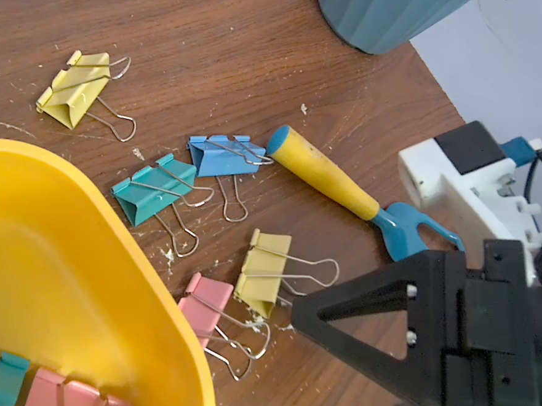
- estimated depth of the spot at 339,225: 35.0 centimeters.
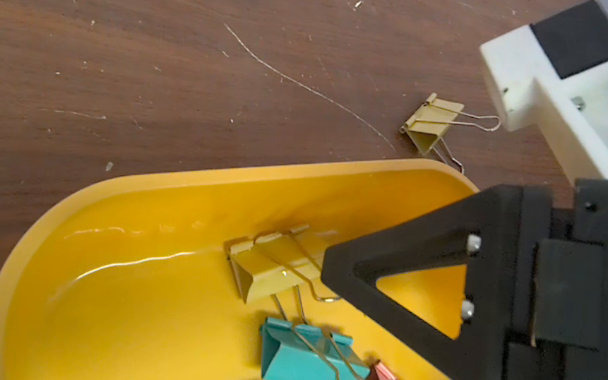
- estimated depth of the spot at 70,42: 23.6 centimeters.
